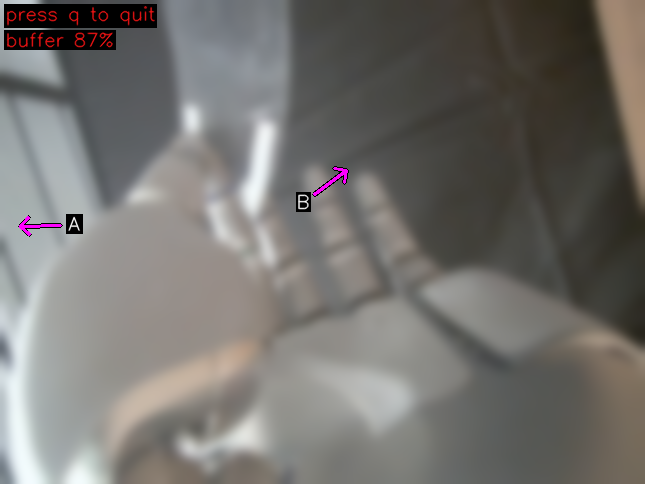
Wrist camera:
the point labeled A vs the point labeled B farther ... The point labeled A.
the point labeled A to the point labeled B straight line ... 125 centimeters.
